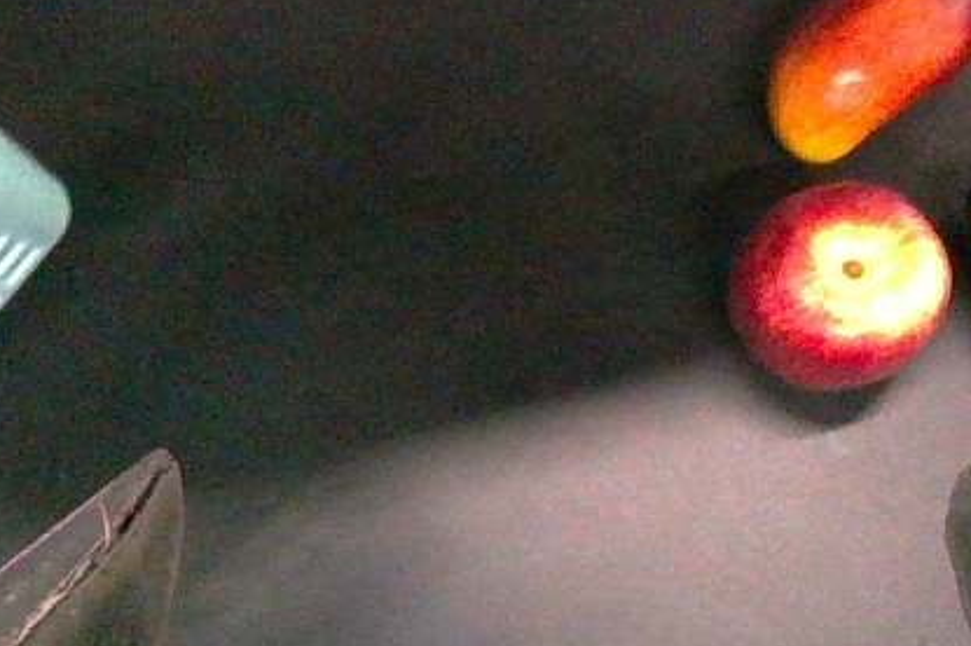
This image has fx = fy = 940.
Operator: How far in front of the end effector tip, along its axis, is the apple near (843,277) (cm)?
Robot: 21.4 cm.
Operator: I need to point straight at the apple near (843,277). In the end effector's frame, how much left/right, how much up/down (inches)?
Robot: Right 4.7 in, down 3.8 in.
